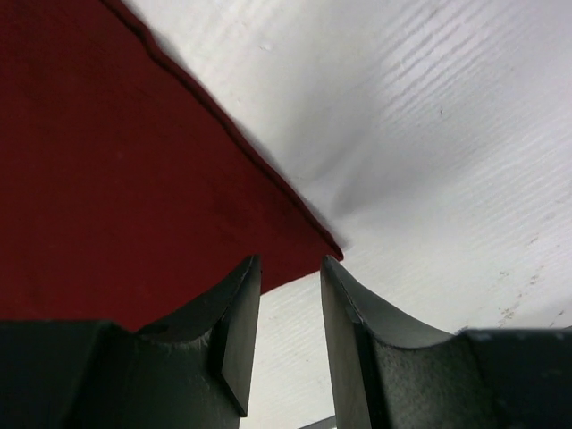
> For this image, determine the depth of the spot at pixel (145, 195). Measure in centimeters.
16.8
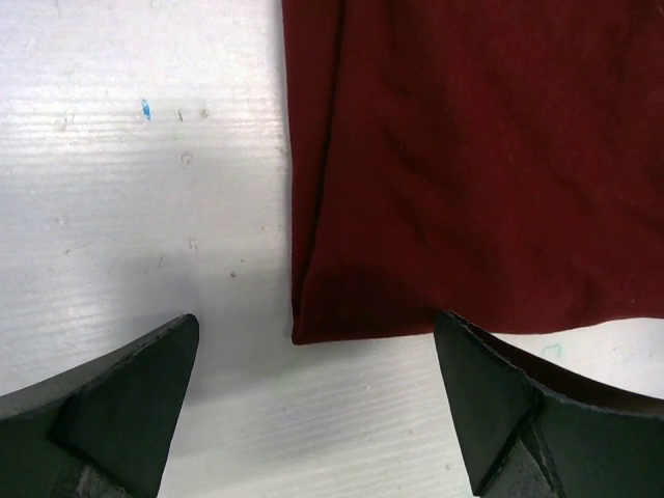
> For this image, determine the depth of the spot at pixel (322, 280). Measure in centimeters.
15.9
